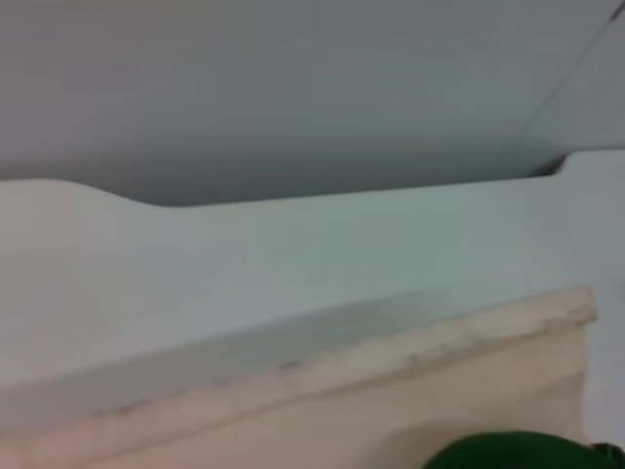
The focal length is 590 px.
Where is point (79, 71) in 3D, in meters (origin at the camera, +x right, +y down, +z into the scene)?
(-0.132, -0.097, 0.350)

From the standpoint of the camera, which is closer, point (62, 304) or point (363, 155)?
point (62, 304)

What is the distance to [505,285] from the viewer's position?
47.6 cm

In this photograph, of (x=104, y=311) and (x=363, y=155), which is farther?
(x=363, y=155)

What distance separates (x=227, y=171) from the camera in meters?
0.467

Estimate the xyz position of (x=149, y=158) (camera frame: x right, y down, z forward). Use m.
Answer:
(-0.113, -0.057, 0.431)

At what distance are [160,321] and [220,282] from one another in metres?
0.047

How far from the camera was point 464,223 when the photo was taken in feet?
1.627

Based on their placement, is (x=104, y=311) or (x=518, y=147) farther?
(x=518, y=147)

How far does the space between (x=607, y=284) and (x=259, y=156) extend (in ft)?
1.037

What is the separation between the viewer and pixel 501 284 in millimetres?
475

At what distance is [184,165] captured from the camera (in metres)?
0.447

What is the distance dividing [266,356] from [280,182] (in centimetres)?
17.1

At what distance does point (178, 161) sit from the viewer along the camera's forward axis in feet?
1.451

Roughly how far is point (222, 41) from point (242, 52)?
0.016 metres

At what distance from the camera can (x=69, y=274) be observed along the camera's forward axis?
0.365 meters

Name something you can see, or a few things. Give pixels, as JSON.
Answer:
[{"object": "green handle", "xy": [508, 452]}]

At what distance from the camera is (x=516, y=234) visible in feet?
1.673
